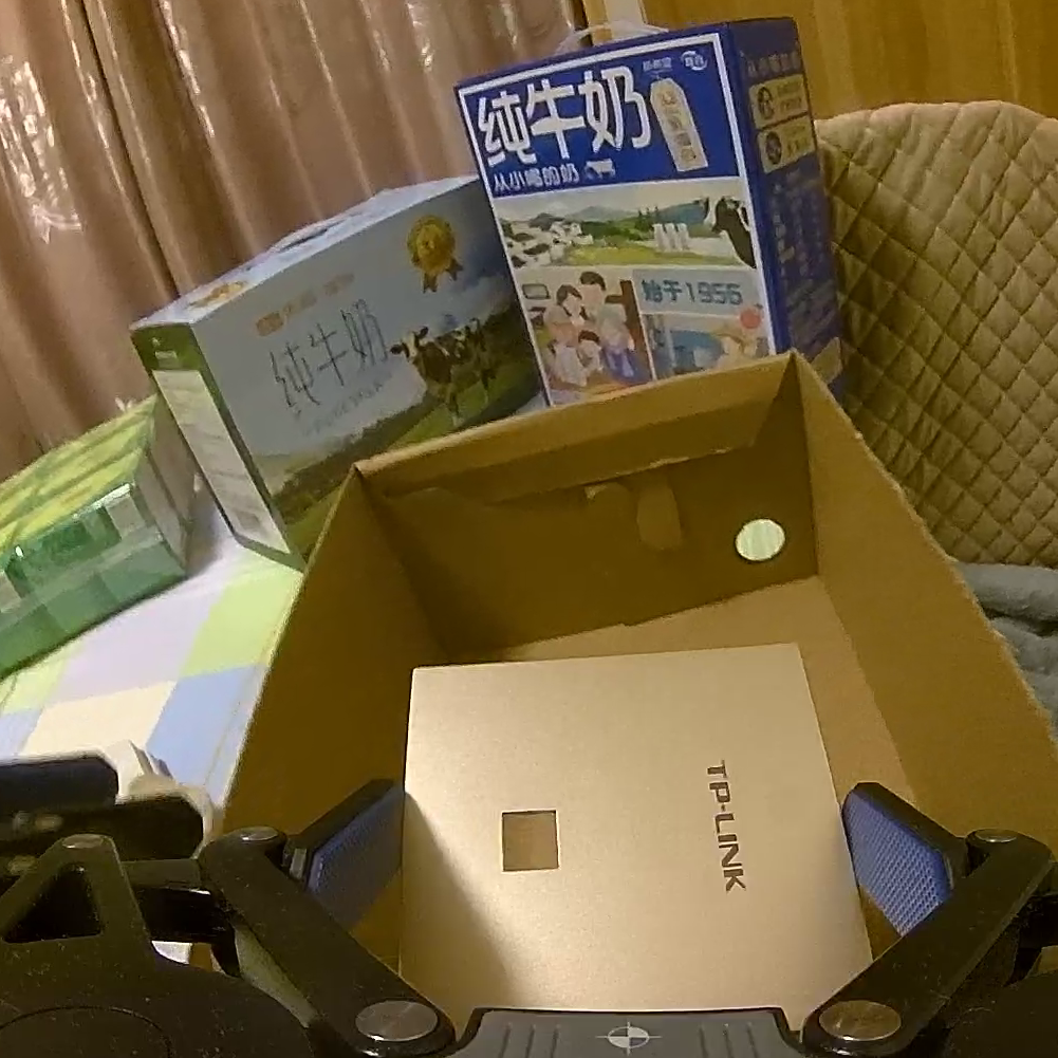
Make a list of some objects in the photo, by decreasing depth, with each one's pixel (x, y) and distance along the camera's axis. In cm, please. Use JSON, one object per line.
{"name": "blue milk carton box", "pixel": [393, 319], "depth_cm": 53.1}
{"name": "blue milk carton box", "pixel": [660, 202], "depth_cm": 44.6}

